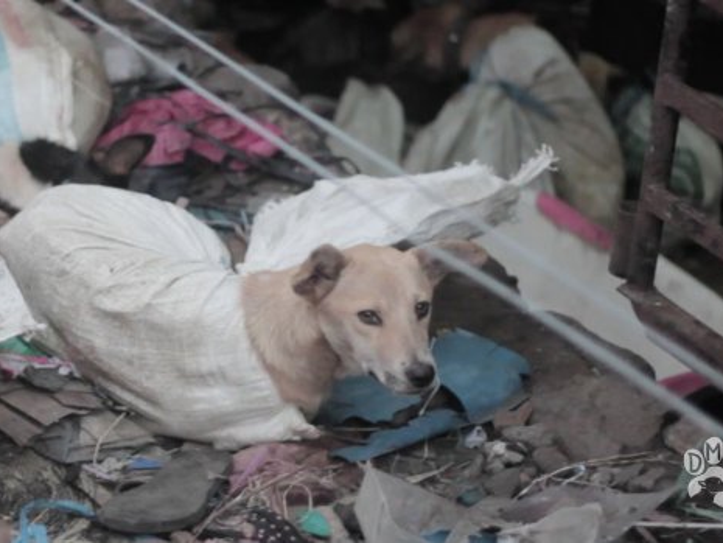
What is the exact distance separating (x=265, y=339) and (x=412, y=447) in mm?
523

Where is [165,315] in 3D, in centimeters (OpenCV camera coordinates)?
(-54, 12, 332)

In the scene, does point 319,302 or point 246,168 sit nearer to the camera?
point 319,302

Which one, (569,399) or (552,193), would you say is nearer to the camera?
(569,399)

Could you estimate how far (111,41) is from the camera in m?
4.84

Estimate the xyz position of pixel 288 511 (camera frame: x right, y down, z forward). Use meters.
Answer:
(-0.19, 0.62, 3.16)

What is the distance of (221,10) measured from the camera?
22.3ft

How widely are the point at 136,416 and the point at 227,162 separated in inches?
54.3

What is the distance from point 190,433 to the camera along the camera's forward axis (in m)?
3.38

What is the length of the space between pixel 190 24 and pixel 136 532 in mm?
3013

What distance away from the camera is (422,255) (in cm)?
329

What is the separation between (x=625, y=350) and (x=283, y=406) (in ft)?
3.79

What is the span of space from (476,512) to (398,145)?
2.96m

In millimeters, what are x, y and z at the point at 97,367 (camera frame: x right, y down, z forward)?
(-748, 273, 3429)

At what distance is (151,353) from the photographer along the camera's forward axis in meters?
3.35

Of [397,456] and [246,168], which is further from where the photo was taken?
[246,168]

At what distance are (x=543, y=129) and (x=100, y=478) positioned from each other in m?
2.97

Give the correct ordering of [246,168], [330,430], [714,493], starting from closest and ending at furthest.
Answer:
1. [714,493]
2. [330,430]
3. [246,168]

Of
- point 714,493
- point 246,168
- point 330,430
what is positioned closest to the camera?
point 714,493

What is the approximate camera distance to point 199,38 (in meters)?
5.21

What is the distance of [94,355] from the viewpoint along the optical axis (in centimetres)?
341

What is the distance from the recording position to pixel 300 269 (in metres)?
3.16

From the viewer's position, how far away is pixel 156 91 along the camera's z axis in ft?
15.7
